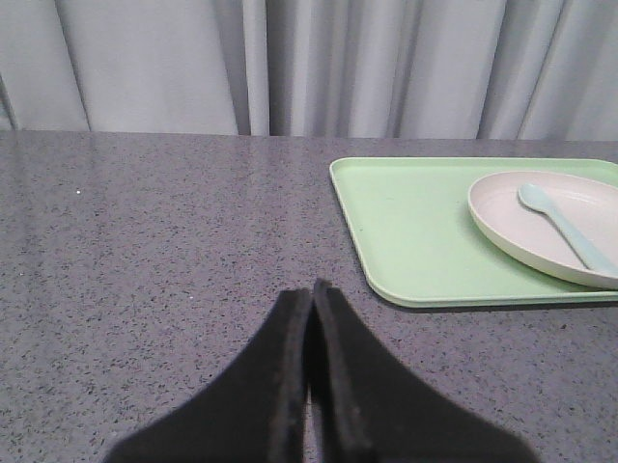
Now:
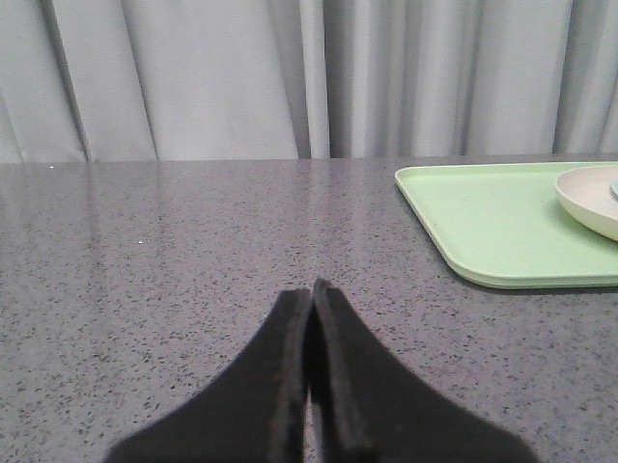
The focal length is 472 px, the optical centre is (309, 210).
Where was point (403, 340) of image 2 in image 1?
hidden
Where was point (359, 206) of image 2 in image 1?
[294, 203]
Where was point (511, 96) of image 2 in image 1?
[444, 84]
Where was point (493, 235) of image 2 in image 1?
[411, 244]
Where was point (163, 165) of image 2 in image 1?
[96, 137]
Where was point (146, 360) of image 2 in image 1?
[90, 390]
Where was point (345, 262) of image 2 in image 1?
[277, 274]
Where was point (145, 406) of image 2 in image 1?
[92, 441]
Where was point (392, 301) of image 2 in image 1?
hidden
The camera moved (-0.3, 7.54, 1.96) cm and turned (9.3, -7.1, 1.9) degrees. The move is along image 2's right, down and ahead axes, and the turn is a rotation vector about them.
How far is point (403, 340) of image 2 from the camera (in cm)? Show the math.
Same point in image 1: hidden, so can't triangulate
Estimated depth ≈ 26.5 cm
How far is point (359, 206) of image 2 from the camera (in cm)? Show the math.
Same point in image 1: (294, 203)
Lens distortion: small
Corrected for the turn = (294, 203) rotated by (-9.3, 7.1, -1.9) degrees = (354, 280)
Shift in y = 280 - 206 = 74 px
Pixels from centre = 280 - 210 = 70 px
Depth = (focal length × move down - pixels from centre × move ahead) / shift = (472 × 7.54 - 70 × 1.96) / 74 = (3558.88 - 137.2) / 74 = 3421.68 / 74 = 46.2 cm
